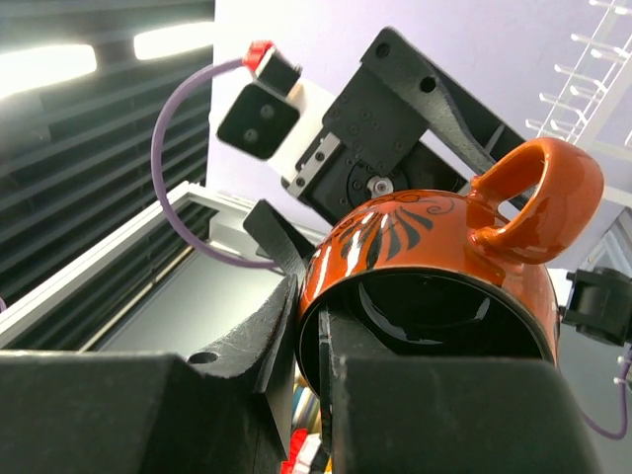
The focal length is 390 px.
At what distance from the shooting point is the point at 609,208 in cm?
72.6

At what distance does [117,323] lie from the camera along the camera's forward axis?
2.887 m

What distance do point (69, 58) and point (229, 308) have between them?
205.1 centimetres

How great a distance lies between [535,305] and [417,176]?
132mm

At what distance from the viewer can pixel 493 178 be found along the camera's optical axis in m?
0.113

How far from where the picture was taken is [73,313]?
8.230 feet

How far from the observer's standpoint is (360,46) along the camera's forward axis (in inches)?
27.24

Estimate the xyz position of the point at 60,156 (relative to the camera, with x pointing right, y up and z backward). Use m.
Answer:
(-1.374, 0.408, -2.003)

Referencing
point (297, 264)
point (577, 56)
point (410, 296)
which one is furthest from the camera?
point (577, 56)

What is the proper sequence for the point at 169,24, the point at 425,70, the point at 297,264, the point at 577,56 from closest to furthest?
the point at 425,70 → the point at 297,264 → the point at 577,56 → the point at 169,24

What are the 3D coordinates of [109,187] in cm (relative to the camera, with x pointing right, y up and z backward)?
(-137.5, 30.5, -246.6)

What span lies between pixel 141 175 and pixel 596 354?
2731mm

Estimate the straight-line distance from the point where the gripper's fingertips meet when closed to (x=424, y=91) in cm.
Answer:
10.3

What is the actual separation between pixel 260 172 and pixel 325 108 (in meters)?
0.683

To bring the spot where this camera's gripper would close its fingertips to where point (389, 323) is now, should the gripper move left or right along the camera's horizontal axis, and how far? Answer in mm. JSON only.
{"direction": "right", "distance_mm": 31}

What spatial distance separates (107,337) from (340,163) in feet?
10.250

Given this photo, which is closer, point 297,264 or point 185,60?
point 297,264

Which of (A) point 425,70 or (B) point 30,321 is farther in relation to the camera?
(B) point 30,321

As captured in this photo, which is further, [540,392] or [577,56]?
[577,56]

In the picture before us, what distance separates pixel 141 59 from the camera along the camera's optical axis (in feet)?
7.250

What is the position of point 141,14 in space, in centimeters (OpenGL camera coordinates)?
(-101.9, 123.4, -214.5)

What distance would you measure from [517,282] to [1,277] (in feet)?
8.499

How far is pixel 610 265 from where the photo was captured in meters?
0.693

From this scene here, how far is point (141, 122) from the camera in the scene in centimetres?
243.6

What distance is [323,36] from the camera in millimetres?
702

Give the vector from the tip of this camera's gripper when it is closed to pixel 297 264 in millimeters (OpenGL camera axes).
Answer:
(-9, 2, -63)

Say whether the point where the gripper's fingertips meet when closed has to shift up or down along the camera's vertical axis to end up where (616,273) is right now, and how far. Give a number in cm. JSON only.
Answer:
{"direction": "down", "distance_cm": 3.0}
